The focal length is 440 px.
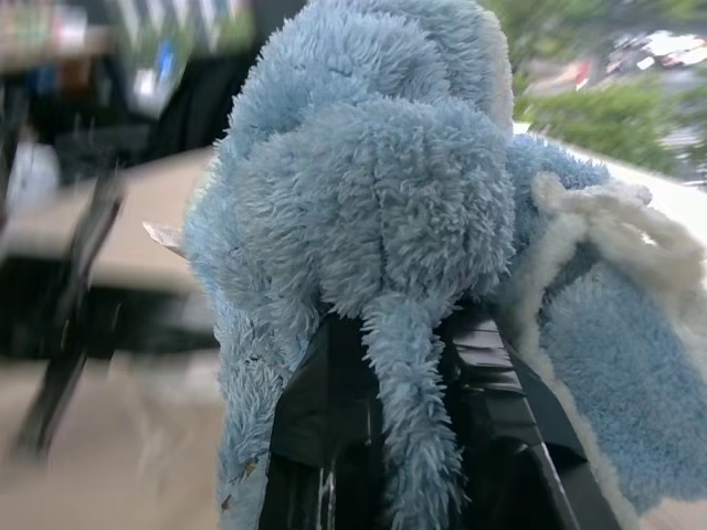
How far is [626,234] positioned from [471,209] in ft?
0.110

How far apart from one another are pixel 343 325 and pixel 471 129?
0.039 metres

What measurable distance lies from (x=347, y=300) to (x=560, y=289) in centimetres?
4.4

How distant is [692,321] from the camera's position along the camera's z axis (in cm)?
8.0

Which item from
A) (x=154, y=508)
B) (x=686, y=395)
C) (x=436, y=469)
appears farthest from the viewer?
(x=154, y=508)

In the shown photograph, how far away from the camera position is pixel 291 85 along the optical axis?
0.083 m

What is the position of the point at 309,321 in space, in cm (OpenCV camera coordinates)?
(-0.7, 1.0, 7.8)

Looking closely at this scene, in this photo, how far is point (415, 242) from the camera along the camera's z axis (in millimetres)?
68

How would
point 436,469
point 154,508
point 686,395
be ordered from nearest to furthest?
point 436,469
point 686,395
point 154,508

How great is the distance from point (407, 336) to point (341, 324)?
1.2 cm

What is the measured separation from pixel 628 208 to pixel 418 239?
44 millimetres

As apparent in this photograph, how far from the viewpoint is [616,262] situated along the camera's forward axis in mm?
80

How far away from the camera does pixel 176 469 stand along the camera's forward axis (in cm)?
21.9

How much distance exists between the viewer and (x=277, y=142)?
7.7cm

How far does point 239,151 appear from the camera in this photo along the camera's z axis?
3.32 inches

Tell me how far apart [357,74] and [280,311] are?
0.160ft

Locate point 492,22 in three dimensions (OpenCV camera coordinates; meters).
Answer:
(0.033, -0.056, 0.098)

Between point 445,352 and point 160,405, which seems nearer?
point 445,352

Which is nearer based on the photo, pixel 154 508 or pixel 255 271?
pixel 255 271

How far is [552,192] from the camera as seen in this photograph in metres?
0.081

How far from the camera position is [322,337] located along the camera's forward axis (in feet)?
0.231

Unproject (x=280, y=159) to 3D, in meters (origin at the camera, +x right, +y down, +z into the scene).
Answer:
(-0.012, -0.019, 0.076)
